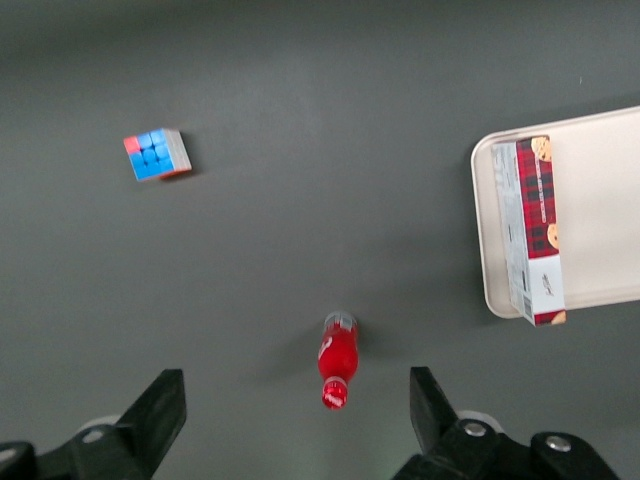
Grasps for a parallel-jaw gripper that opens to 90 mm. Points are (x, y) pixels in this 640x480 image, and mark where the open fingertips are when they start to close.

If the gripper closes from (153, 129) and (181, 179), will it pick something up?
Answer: Yes

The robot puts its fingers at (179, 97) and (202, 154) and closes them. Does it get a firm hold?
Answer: No

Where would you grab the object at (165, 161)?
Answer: [[147, 125], [166, 187]]

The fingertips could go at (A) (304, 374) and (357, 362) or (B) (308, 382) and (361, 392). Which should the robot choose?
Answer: B

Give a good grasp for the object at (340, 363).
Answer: [[316, 368], [358, 394]]

